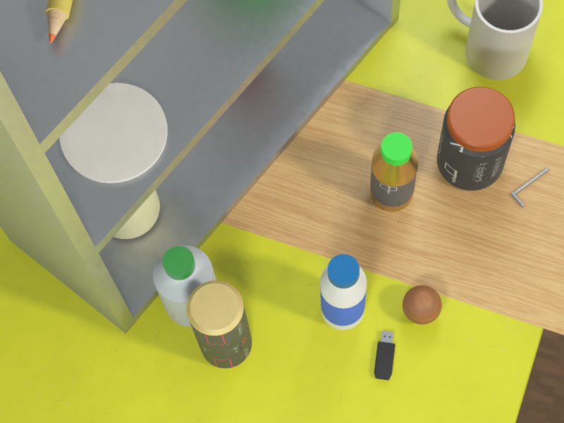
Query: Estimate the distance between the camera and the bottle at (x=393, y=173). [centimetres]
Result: 124 centimetres
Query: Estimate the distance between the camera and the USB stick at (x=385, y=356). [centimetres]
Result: 126 centimetres
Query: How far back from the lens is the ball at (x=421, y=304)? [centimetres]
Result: 125 centimetres
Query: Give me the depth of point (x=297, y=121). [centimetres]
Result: 135 centimetres
